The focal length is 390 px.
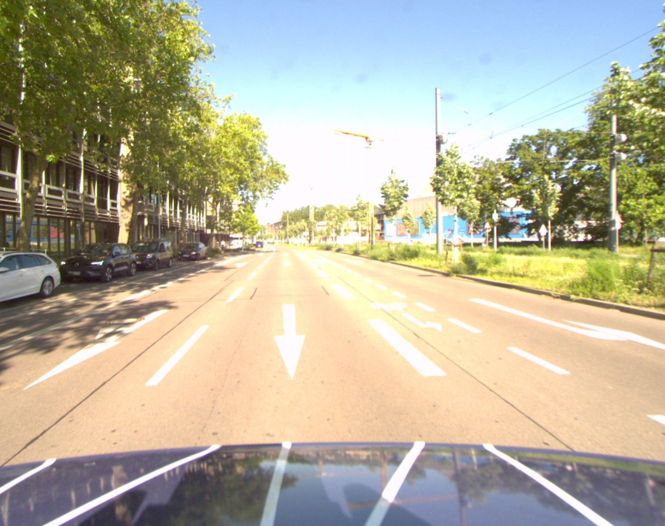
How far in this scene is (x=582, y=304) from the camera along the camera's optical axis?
8.92m

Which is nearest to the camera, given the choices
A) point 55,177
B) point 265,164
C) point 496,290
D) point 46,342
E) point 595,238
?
point 46,342

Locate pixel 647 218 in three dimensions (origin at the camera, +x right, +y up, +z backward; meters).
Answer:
(28.01, 4.18, -39.18)

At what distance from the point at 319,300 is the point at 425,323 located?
378 cm

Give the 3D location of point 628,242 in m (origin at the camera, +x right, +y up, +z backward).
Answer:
(33.11, 2.45, -49.20)

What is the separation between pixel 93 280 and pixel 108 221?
24836mm

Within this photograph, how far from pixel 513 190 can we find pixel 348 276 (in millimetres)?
45769

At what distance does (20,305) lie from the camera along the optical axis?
1048 centimetres

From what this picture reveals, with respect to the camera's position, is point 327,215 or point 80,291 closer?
point 80,291

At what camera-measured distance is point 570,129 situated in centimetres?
5486

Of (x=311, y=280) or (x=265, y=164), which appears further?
(x=265, y=164)

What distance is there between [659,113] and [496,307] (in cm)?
535

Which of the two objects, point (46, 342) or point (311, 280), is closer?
point (46, 342)

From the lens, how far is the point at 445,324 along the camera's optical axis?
25.0 ft

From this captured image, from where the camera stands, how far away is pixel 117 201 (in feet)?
115

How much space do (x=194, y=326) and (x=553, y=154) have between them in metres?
60.3

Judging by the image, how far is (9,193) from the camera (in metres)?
21.9

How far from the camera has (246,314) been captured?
8756mm

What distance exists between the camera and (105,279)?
590 inches

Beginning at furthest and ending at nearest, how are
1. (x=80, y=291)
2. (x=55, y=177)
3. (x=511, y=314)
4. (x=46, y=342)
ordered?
1. (x=55, y=177)
2. (x=80, y=291)
3. (x=511, y=314)
4. (x=46, y=342)

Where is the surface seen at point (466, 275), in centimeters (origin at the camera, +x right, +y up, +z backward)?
(458, -40, -1464)

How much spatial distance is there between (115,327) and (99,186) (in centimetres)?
3440

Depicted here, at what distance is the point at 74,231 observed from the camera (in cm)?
2985
